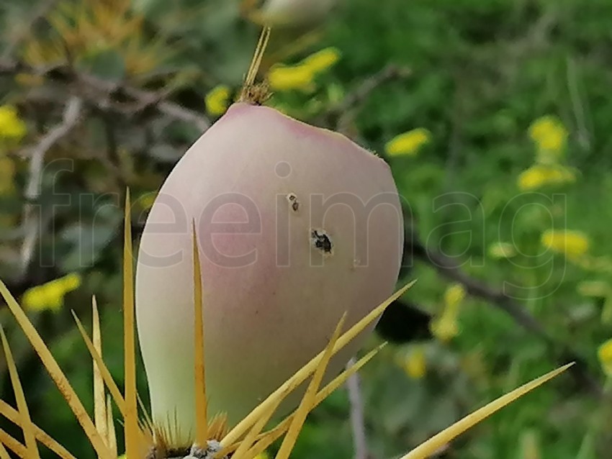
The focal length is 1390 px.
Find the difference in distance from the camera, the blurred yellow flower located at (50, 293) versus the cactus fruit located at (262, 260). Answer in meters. roughly 0.222m
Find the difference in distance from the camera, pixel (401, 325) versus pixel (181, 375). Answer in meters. roughly 0.147m
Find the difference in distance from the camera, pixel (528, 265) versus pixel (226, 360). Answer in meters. roughly 0.348m
